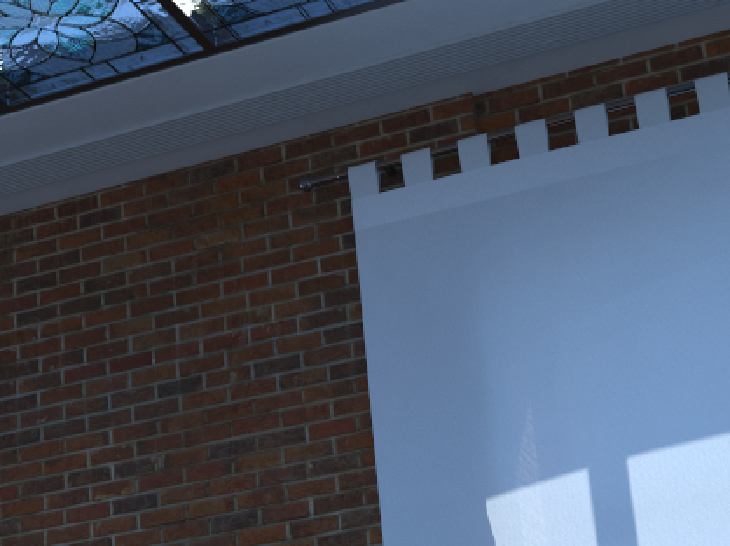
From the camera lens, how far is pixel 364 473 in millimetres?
5121

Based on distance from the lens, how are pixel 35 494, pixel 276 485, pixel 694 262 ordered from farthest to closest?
pixel 35 494 > pixel 276 485 > pixel 694 262

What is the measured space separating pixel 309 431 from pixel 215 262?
30.1 inches

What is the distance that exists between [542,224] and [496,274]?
221mm

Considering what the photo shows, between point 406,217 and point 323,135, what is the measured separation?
0.53 meters

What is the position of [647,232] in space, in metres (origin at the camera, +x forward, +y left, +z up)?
(4.96, -0.90, 0.13)

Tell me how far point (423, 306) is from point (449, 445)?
0.50 metres

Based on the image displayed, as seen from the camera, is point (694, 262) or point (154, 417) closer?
point (694, 262)

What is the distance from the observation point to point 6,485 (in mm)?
5623

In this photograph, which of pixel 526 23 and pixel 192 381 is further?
pixel 192 381

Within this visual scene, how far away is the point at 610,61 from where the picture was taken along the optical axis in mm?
5342

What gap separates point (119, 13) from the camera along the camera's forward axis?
4.88 m

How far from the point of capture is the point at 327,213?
18.1 ft

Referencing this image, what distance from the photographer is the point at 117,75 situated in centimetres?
520

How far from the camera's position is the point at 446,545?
4847 mm

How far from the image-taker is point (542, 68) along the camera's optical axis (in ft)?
17.6

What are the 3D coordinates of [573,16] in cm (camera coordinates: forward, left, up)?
(506, -67, 81)

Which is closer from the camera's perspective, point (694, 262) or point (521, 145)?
point (694, 262)

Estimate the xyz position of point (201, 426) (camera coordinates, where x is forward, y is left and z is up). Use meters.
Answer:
(5.41, 0.57, -0.54)

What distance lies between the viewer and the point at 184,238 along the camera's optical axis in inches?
224

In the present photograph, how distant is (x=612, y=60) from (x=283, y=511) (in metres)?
1.89

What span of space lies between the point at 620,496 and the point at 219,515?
1415mm

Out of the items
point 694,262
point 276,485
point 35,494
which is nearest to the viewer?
point 694,262
